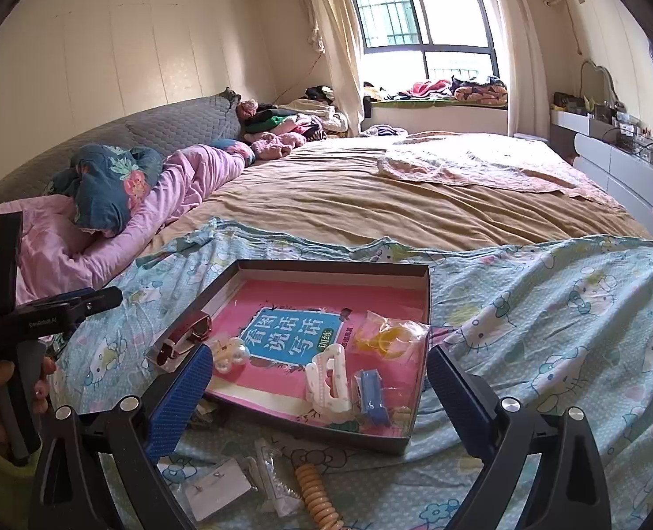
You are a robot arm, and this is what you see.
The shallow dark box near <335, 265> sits 376 mm from the camera.
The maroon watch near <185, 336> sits 310 mm from the camera.
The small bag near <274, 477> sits 155 mm from the camera.
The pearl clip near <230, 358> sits 271 mm from the camera.
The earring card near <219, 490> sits 144 mm from the camera.
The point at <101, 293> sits 167 mm from the camera.
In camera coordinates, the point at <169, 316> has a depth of 389 mm.
